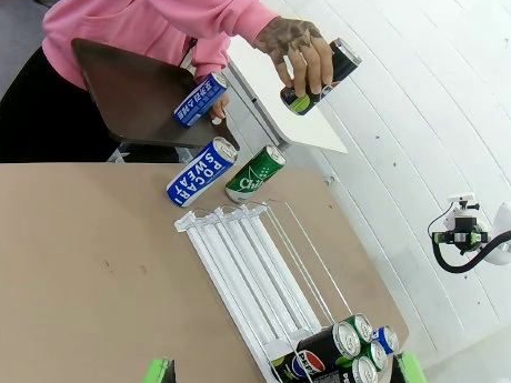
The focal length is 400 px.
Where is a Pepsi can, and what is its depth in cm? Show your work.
Location: (198, 102)
Endpoints: (180, 122), (222, 76)
Span in the image = √((222 - 180)² + (122 - 76)²) = 62 px
Real span ≈ 13.1 cm
Distance = focal length · real span / span in the image = 400 · 13.1 / 62 = 84.5 cm
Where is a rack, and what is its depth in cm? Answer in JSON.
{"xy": [277, 288], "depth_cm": 74.0}
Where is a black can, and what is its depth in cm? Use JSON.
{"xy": [337, 341], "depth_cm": 52.9}
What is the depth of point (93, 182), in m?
0.573
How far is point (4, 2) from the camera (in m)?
1.915
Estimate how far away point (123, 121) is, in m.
0.690
